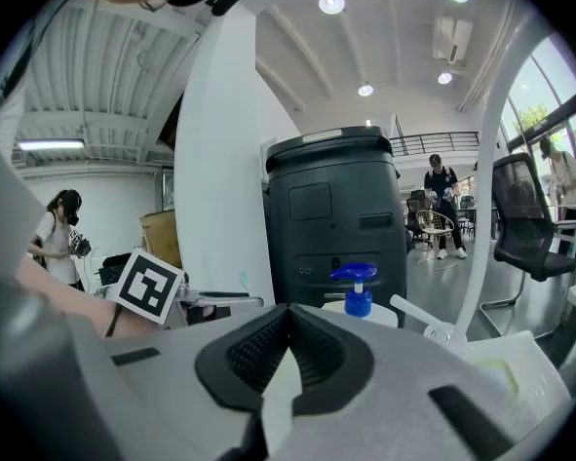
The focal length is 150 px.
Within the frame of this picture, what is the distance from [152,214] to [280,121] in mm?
2630

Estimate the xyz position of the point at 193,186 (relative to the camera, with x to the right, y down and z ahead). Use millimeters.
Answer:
(-270, -126, 370)

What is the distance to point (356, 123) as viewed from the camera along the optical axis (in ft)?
15.681

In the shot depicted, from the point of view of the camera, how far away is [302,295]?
1.836 feet

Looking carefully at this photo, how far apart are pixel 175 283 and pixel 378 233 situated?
0.545 meters

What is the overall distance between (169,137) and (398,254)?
3.369 m

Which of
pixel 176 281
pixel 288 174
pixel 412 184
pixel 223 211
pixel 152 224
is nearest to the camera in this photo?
pixel 176 281

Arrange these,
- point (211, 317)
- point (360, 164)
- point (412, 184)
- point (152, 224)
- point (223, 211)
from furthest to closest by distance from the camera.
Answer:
point (412, 184) > point (152, 224) > point (360, 164) > point (223, 211) > point (211, 317)

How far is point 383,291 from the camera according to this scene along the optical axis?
464mm

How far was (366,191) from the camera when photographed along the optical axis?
46.1cm

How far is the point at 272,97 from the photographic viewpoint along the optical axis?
7.516ft

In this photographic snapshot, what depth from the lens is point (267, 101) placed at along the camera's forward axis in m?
2.167

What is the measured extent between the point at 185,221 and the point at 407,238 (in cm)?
190.9

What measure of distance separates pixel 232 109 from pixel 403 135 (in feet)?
22.015

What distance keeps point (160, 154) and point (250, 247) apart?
11.432 feet

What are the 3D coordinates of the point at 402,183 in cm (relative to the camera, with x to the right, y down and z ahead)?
(438.3, -181.6, 468.8)

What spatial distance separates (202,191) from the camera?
1.150 feet

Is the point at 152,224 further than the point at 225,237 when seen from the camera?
Yes

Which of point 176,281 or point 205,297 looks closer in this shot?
point 176,281

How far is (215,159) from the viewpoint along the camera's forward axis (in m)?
0.378

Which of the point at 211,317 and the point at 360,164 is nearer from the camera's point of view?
the point at 211,317

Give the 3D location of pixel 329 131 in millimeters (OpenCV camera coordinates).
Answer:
(137, -328, 421)

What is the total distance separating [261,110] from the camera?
6.681 feet
